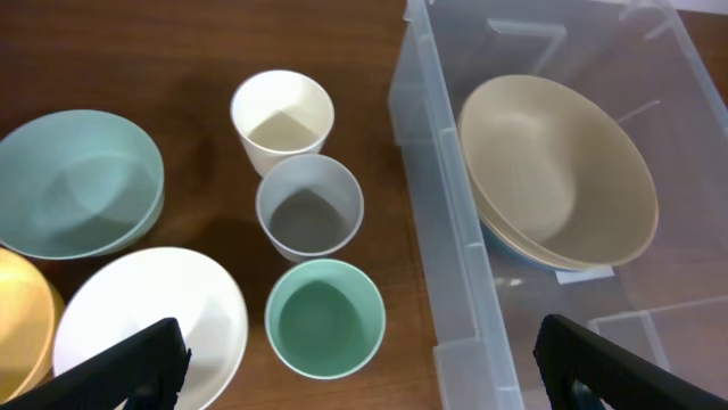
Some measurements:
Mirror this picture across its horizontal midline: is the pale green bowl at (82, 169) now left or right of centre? left
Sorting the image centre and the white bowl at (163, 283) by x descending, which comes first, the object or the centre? the centre
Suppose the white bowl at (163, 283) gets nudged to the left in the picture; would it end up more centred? no
